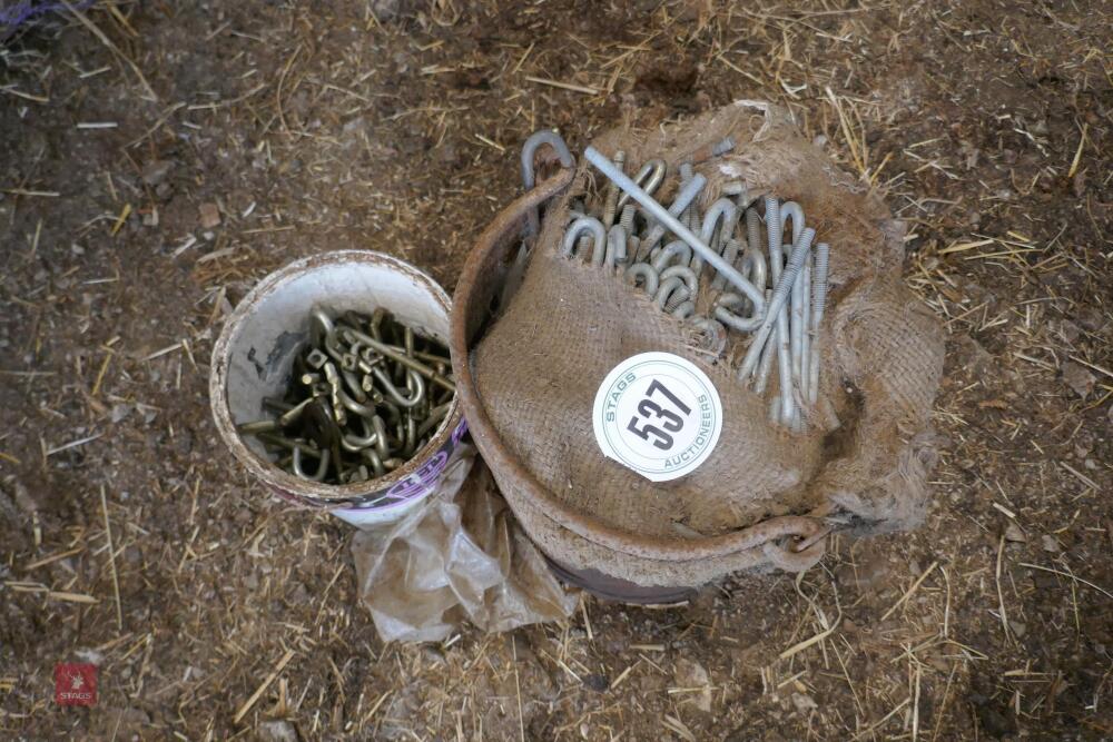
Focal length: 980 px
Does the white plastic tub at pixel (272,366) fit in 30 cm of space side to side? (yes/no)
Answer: Yes.
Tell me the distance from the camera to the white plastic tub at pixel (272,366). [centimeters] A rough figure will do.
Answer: Roughly 78 cm.
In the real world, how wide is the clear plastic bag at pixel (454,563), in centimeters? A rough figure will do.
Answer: I'd say 15 cm.
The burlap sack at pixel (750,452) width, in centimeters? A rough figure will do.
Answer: Looks like 28 cm.
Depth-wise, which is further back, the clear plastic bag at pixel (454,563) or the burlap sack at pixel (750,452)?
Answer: the clear plastic bag
